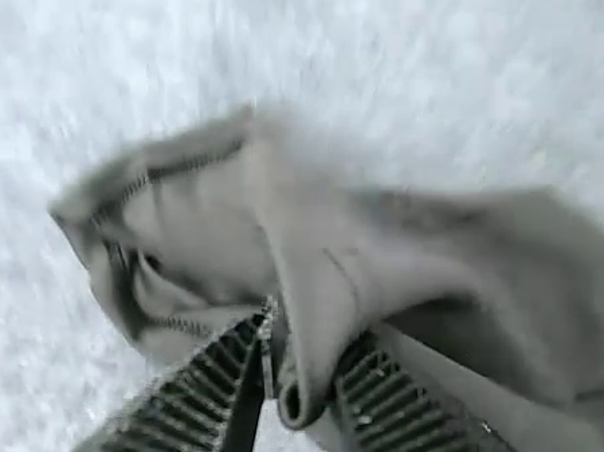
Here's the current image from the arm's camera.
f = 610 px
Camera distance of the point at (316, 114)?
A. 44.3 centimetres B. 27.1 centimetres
B
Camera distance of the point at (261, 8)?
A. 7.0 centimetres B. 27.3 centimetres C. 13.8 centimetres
B
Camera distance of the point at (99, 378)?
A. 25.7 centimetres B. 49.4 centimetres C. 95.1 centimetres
A
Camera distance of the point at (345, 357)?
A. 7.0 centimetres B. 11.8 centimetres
B
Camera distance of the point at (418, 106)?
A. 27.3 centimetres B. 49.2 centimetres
A
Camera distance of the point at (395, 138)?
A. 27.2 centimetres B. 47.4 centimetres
A
